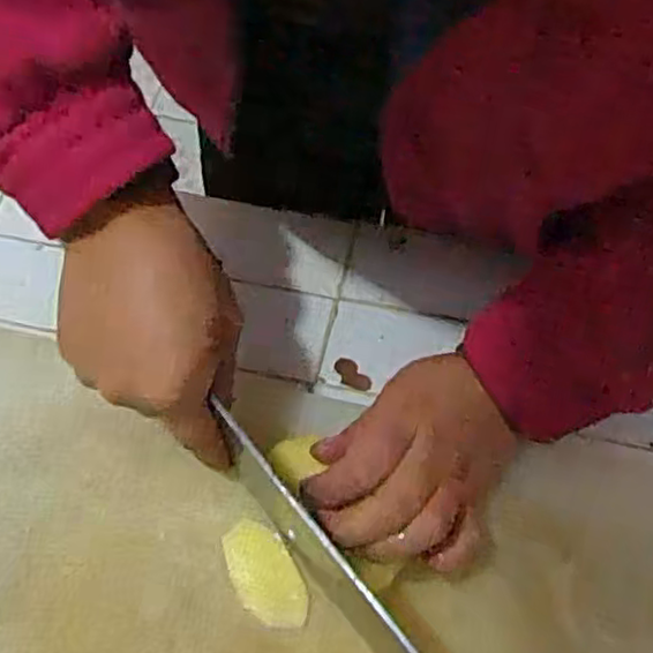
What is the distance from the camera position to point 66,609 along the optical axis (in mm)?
389

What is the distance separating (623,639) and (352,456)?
0.17m

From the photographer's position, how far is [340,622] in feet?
1.24

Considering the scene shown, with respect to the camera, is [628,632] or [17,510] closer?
[628,632]

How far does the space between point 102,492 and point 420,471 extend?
0.594ft

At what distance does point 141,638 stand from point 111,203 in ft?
0.70

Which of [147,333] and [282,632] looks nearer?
[147,333]

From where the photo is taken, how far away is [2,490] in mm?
423

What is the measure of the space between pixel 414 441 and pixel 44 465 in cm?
21.4

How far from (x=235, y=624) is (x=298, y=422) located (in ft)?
0.41

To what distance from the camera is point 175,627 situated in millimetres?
380

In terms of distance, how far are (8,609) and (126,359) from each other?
0.529 ft

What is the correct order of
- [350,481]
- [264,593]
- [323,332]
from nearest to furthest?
[350,481] → [264,593] → [323,332]

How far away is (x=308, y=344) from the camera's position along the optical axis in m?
0.48

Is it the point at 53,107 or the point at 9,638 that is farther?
the point at 9,638

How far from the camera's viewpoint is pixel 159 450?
1.388 feet

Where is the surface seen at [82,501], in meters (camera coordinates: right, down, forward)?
(-0.132, 0.095, 0.417)

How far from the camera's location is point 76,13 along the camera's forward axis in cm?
30.6

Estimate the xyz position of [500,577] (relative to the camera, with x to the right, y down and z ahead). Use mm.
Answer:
(90, 131, 393)

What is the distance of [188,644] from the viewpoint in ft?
1.23

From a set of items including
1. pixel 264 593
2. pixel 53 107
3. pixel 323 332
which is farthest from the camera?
pixel 323 332

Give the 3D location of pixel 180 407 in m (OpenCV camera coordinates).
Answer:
(-0.063, 0.035, 0.334)

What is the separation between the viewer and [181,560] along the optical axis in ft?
1.30
